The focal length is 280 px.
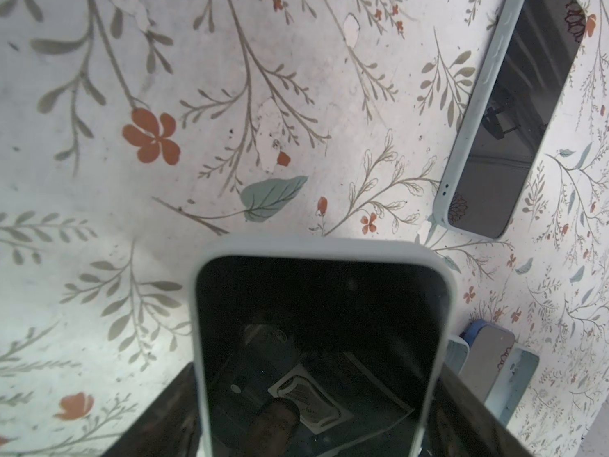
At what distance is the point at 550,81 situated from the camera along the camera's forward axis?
17.1 cm

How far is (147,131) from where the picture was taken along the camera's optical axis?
0.325 feet

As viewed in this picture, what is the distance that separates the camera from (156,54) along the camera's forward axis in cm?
9.5

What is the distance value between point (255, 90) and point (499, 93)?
142mm

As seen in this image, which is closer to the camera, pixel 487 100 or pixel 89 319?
pixel 89 319

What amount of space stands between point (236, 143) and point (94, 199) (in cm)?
5.2

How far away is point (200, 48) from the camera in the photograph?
0.099 m

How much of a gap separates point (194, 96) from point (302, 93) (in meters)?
0.044

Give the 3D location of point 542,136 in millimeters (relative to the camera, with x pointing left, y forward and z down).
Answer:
(-166, 183, -60)

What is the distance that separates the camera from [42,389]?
107 millimetres

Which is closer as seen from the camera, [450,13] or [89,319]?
[89,319]

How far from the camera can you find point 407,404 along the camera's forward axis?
0.090 m

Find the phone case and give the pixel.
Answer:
(318, 247)

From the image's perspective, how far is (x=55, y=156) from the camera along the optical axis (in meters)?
0.091

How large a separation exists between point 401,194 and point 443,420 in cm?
10.8

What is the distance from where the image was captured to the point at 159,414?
0.233 ft

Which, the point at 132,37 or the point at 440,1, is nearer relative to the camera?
the point at 132,37

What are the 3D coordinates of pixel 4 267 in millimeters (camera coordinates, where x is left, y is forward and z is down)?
(97, 94, 12)
